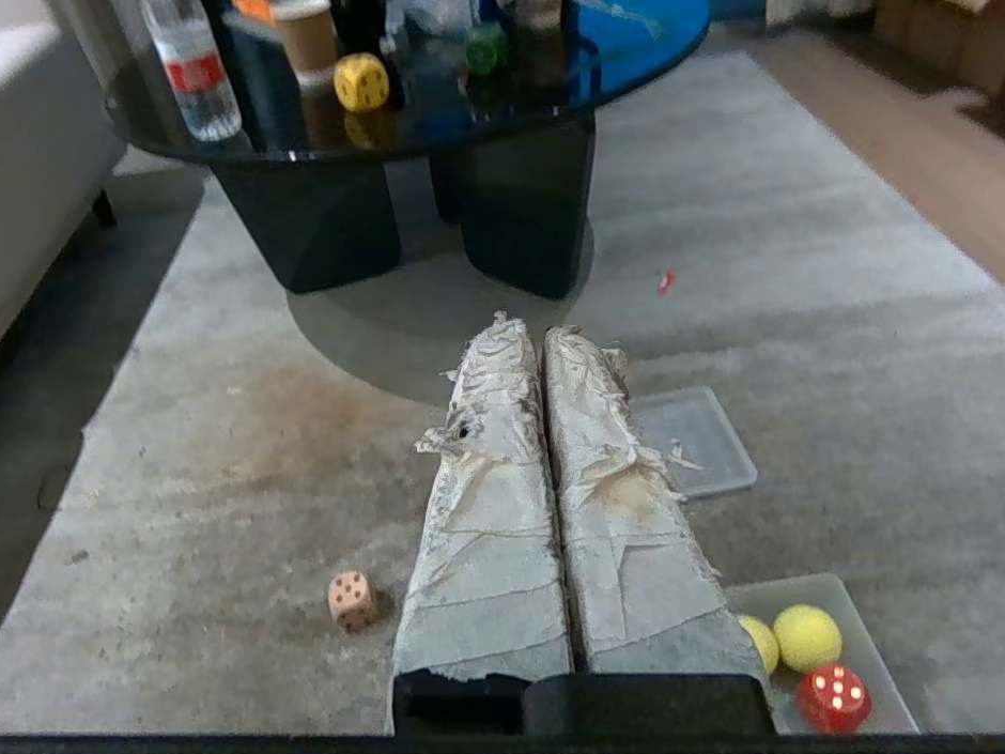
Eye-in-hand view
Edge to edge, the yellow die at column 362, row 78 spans 65 mm.
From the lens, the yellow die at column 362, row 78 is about 827 mm away.
